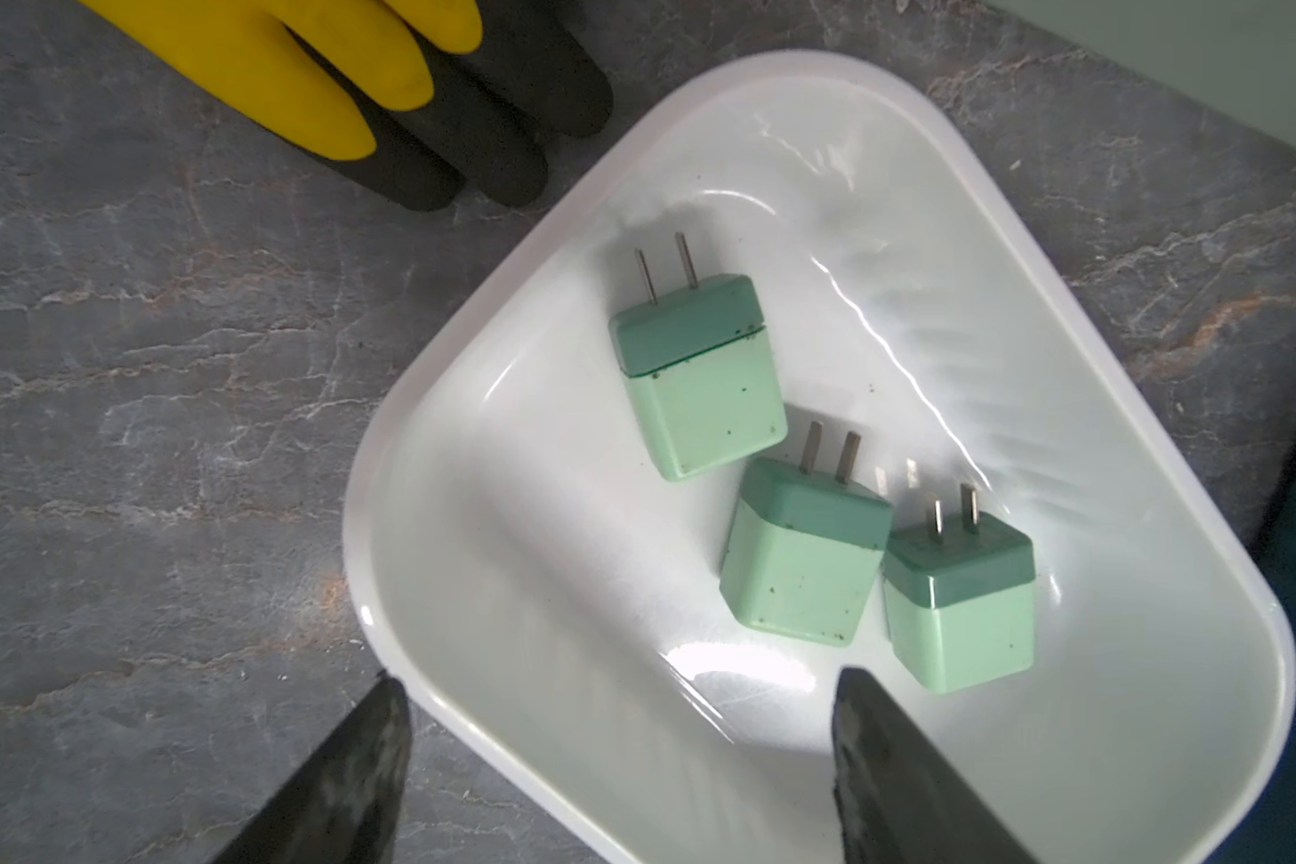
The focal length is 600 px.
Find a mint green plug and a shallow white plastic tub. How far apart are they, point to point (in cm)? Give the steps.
Mint green plug: pixel (957, 565), depth ≈ 18.7 cm
Shallow white plastic tub: pixel (530, 561), depth ≈ 19.1 cm
Difference in the image plane ≈ 13.4 cm
Depth difference = 19.1 - 18.7 = 0.4 cm
Total distance = √(difference in the image plane² + depth difference²) = √(13.4² + 0.4²) = 13.4 cm
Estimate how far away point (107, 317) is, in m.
0.17
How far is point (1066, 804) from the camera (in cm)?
19.6
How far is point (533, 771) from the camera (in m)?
0.14
